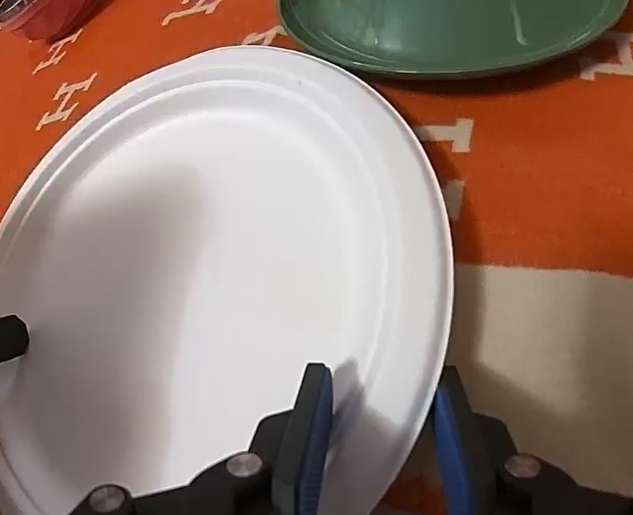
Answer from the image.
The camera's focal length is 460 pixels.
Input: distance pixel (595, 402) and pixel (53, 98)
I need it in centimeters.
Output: around 37.9 cm
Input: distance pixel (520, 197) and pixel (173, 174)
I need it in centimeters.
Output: around 14.0 cm
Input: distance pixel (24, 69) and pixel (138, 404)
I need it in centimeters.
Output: around 39.5 cm
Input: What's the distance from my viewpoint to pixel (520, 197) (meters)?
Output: around 0.142 m
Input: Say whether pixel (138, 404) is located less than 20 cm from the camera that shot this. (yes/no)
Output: yes
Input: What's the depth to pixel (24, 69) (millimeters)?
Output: around 365 mm
